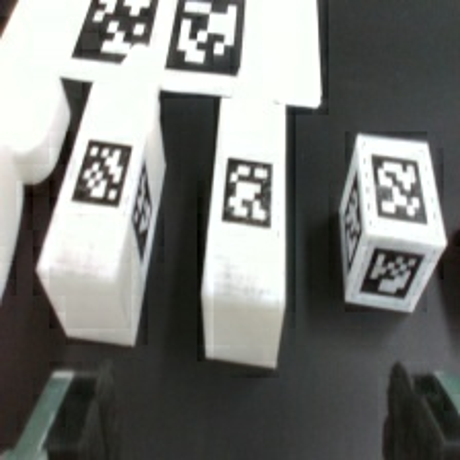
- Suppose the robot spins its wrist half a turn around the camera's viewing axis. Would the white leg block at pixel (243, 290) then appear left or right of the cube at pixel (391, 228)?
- right
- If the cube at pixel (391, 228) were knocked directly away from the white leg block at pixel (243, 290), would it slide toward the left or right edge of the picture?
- right
